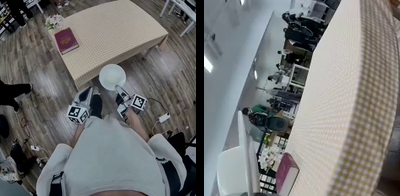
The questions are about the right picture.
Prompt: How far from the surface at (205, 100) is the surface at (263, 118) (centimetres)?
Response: 257.8 cm

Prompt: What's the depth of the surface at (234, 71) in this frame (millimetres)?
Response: 3829 mm

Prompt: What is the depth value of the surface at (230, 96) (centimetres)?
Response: 362.0 cm

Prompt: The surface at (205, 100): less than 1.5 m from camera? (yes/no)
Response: no

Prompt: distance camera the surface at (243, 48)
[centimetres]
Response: 403.8 cm

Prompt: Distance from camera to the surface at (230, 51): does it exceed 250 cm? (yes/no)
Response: yes

